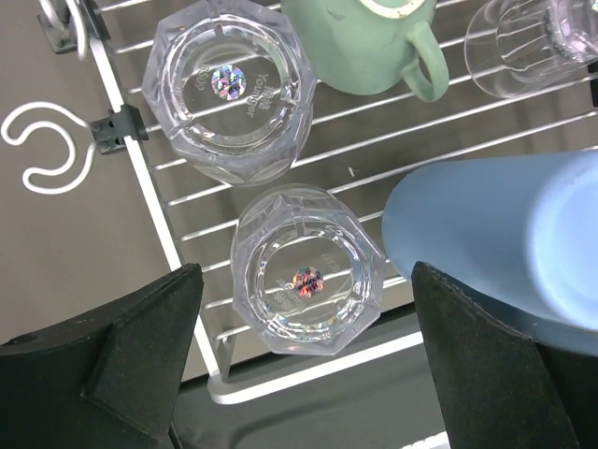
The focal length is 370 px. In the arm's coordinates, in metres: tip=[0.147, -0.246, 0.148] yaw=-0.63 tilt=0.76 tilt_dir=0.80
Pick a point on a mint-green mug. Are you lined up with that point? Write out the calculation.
Mint-green mug: pixel (364, 46)
Where the gripper would land if lowered straight down: (304, 268)
Error right in the image ~ 0.037 m
Error up in the image ~ 0.106 m
Image right, in the arm's axes = (cos(yaw), sin(yaw)) = (cos(-0.63), sin(-0.63)) = (0.808, -0.589)
Image up, in the arm's axes = (-sin(yaw), cos(yaw)) = (0.589, 0.808)
Move = error right * image right + error up * image up = 0.037 * (0.808, -0.589) + 0.106 * (0.589, 0.808) = (0.092, 0.064) m
Goal = tip + move = (0.147, -0.246) + (0.092, 0.064) = (0.239, -0.182) m
Distance to move = sqrt(0.092**2 + 0.064**2) = 0.112 m
Lined up (within 0.02 m)? 0.112 >= 0.02, so no
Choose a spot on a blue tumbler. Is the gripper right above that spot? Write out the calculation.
Blue tumbler: pixel (507, 224)
Where the gripper would land if lowered straight down: (304, 268)
Error right in the image ~ 0.067 m
Error up in the image ~ 0.022 m
Image right, in the arm's axes = (cos(yaw), sin(yaw)) = (cos(-0.63), sin(-0.63)) = (0.808, -0.589)
Image up, in the arm's axes = (-sin(yaw), cos(yaw)) = (0.589, 0.808)
Move = error right * image right + error up * image up = 0.067 * (0.808, -0.589) + 0.022 * (0.589, 0.808) = (0.067, -0.022) m
Goal = tip + move = (0.147, -0.246) + (0.067, -0.022) = (0.214, -0.268) m
Distance to move = sqrt(0.067**2 + (-0.022)**2) = 0.071 m
Lined up (within 0.02 m)? 0.071 >= 0.02, so no
